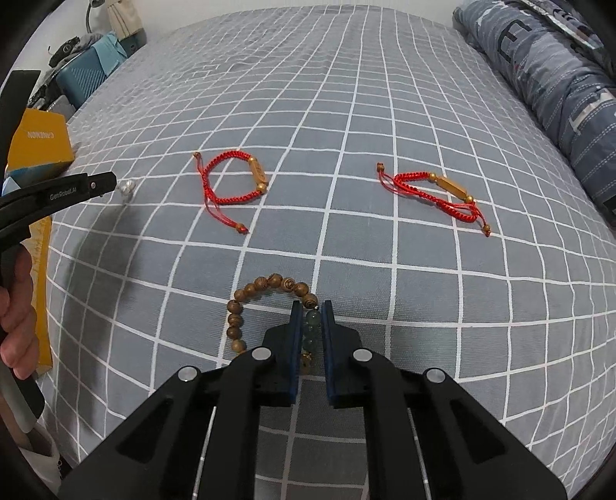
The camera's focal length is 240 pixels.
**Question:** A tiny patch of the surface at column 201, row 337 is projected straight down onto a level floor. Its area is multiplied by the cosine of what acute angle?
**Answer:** 0°

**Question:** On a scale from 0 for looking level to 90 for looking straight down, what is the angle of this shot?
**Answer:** 62°

